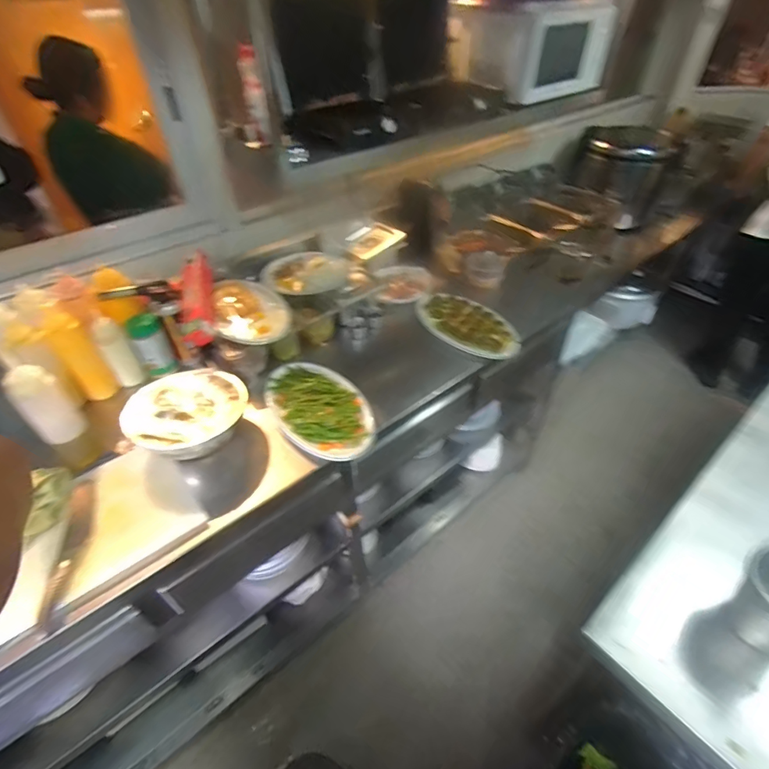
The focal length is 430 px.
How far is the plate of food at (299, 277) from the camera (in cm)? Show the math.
Opposite edges: (260, 274), (348, 274)
Actual size ≈ 26.3 cm
Apparent size = 348 - 260 = 88 px
Depth = focal length * actual size / apparent size = 430 * 26.3 / 88 = 128.5 cm
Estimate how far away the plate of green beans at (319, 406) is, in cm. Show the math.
Opposite edges: (267, 407), (370, 407)
Actual size ≈ 23.9 cm
Apparent size = 370 - 267 = 103 px
Depth = focal length * actual size / apparent size = 430 * 23.9 / 103 = 99.8 cm
